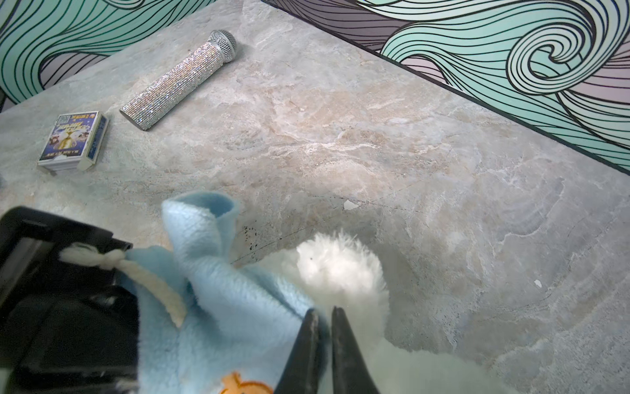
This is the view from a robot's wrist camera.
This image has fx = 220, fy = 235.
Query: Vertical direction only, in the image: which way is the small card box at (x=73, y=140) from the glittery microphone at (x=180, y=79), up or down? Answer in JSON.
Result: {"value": "down"}
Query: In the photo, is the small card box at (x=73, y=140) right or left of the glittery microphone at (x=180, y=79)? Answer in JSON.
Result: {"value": "left"}
